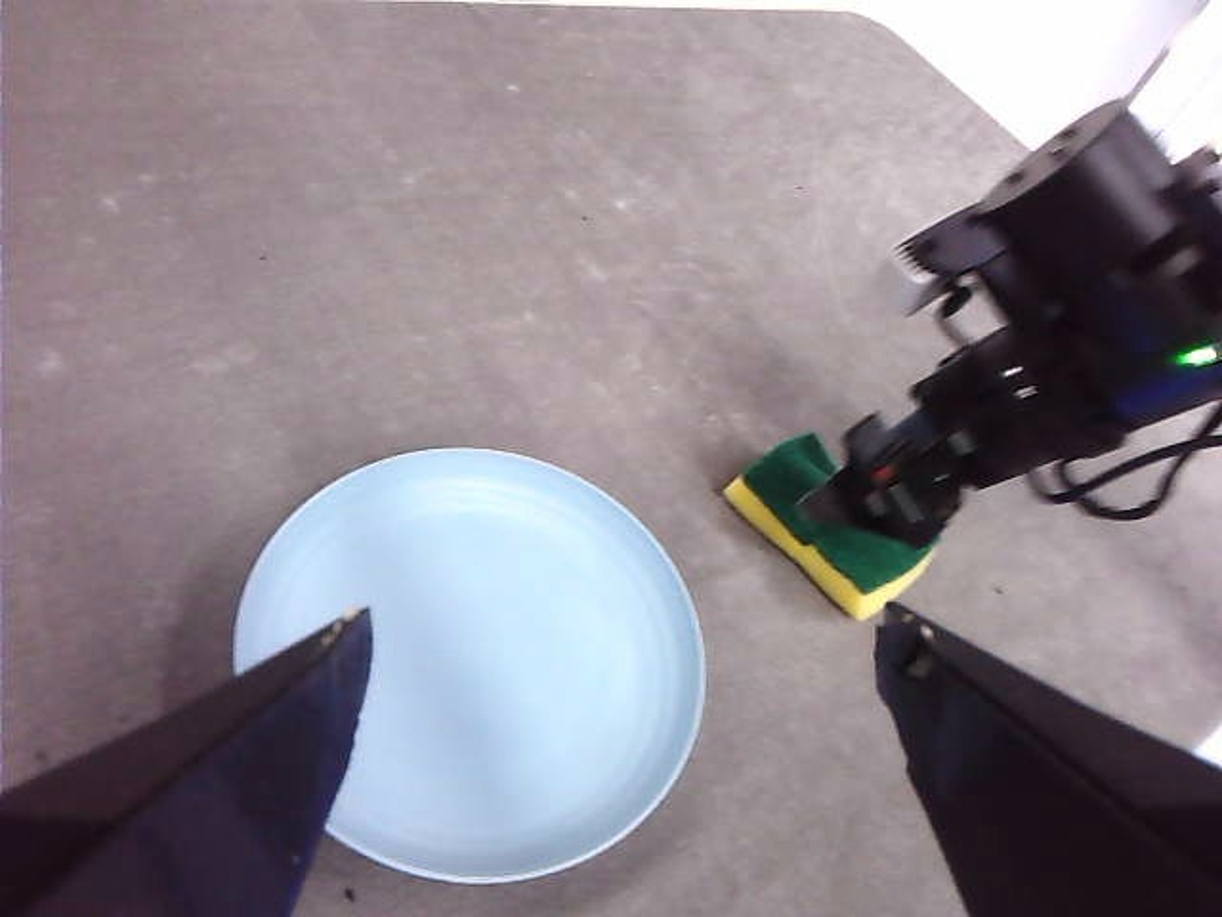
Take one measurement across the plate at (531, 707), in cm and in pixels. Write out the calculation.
True size ≈ 20.1 cm
Edges: (368, 467), (591, 854)
Apparent size = sqrt((591 - 368)^2 + (854 - 467)^2) = 447 px
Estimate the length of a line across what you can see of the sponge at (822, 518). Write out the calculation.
True size ≈ 10.7 cm
Edges: (762, 459), (900, 593)
Apparent size = sqrt((900 - 762)^2 + (593 - 459)^2) = 192 px
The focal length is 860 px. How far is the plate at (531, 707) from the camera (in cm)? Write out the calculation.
Depth = focal length * true size / apparent size = 860 * 20.1 / 447 = 38.7 cm
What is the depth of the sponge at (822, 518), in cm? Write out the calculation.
Depth = focal length * true size / apparent size = 860 * 10.7 / 192 = 47.9 cm
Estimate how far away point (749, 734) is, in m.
0.418
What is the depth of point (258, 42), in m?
0.653
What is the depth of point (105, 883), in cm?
7.5
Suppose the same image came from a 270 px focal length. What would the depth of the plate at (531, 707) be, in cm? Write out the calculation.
Depth = focal length * true size / apparent size = 270 * 20.1 / 447 = 12.1 cm
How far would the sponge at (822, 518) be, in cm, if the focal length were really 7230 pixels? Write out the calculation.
Depth = focal length * true size / apparent size = 7230 * 10.7 / 192 = 402.9 cm
